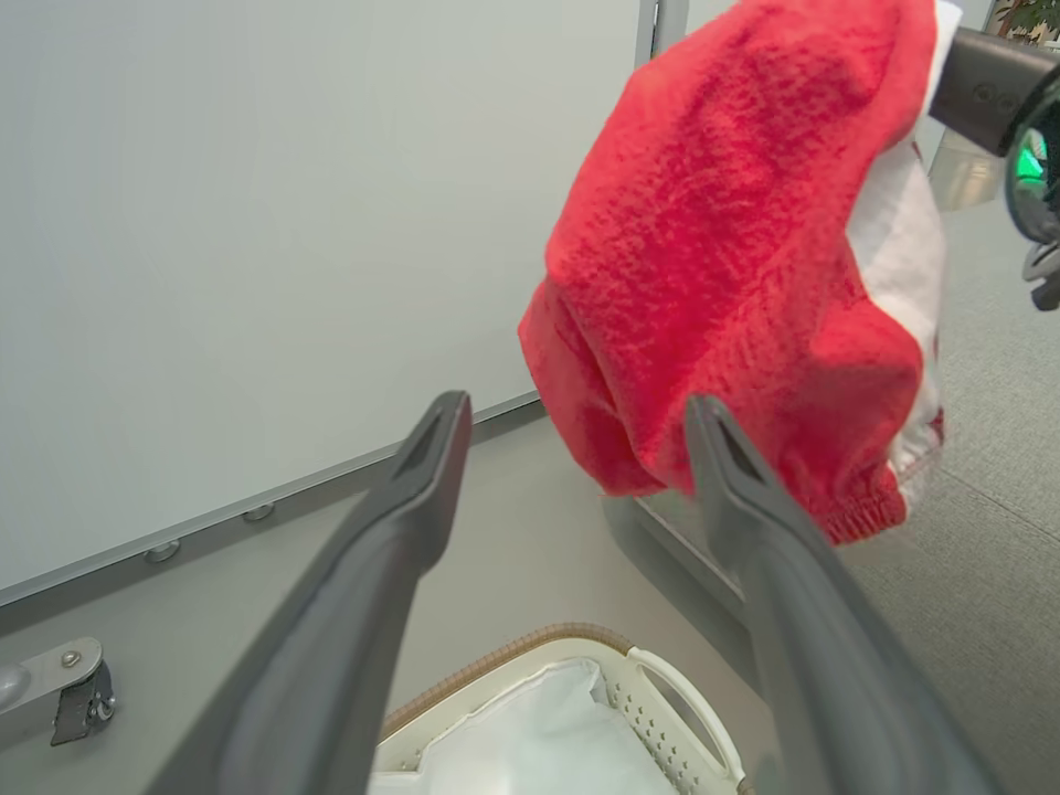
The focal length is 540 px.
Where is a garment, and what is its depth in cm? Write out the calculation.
Pixel: (741, 285)
Edges: (545, 257), (941, 273)
Apparent size = √((941 - 545)² + (273 - 257)²) = 396 px
Real size ≈ 11.0 cm
Distance = focal length × real size / apparent size = 540 × 11.0 / 396 = 15.0 cm
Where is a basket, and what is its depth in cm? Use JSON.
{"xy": [544, 647], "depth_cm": 43.8}
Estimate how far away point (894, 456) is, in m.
0.16
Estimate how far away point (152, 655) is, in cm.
54.0
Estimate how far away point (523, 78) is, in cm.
60.2
